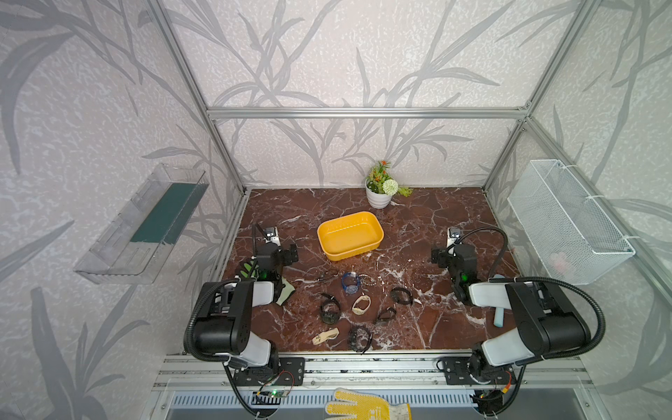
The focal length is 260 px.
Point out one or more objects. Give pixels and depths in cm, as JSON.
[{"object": "beige strap watch", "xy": [363, 302], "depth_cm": 88.3}, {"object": "silver chain watch", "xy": [368, 280], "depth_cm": 92.8}, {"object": "black rugged sport watch", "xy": [359, 338], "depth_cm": 81.2}, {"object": "thin dark strap watch", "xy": [387, 315], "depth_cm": 85.6}, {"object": "black chunky watch", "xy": [329, 308], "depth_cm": 87.0}, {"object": "cream flat strap watch", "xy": [321, 338], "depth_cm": 78.4}]
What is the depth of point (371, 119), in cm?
100.8
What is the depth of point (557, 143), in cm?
85.4
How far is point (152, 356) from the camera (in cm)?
73.2
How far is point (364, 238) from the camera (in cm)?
104.1
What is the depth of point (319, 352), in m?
0.795
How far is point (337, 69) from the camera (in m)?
0.860
